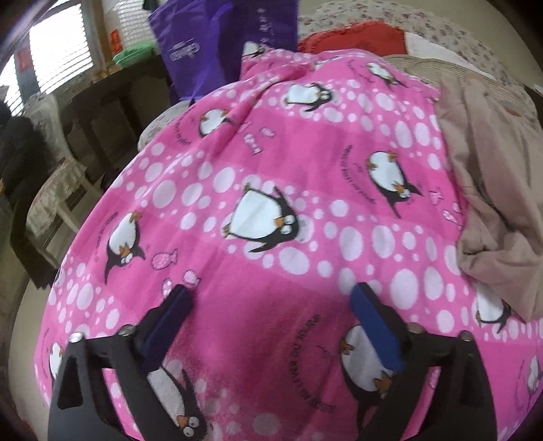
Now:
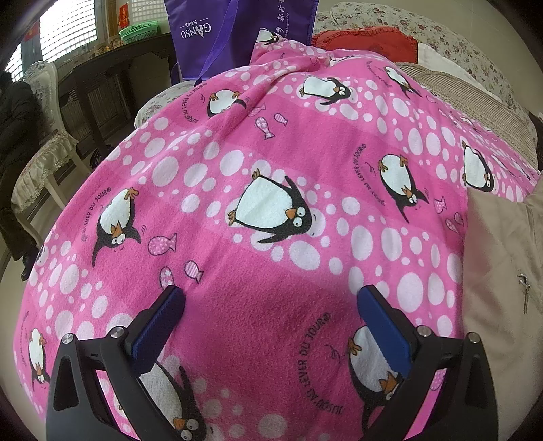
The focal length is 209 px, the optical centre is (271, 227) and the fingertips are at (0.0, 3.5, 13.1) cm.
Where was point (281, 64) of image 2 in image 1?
[265, 77]
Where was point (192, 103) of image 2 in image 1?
[184, 126]
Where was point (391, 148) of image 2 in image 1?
[378, 145]
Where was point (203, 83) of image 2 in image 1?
[193, 105]
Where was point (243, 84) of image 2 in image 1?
[230, 102]
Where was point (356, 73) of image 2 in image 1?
[338, 74]
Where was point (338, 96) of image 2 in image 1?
[321, 101]
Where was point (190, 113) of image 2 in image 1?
[183, 136]
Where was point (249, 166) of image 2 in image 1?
[240, 181]
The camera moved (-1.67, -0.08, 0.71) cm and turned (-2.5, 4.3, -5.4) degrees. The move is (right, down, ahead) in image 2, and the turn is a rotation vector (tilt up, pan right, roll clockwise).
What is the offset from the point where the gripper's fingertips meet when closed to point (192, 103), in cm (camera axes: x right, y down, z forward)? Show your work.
Same point in image 1: (184, 126)
Lens distortion: too large to triangulate
Depth by eye ≈ 17.0 cm
Right of the camera ≈ -7.8 cm
Down from the camera ≈ -12.4 cm
From the fingertips = (right, down, depth) - fingertips = (-7.8, -12.4, 17.0) - (0.0, 3.5, 13.1) = (-7.8, -15.9, 3.9) cm
Between the fingers? no
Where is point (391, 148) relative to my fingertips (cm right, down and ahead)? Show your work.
Same point in image 1: (378, 145)
Lens distortion: too large to triangulate
Depth by eye ≈ 15.2 cm
Right of the camera ≈ 10.5 cm
Down from the camera ≈ -7.0 cm
From the fingertips = (right, down, depth) - fingertips = (10.5, -7.0, 15.2) - (0.0, 3.5, 13.1) = (10.5, -10.5, 2.1) cm
Between the fingers? no
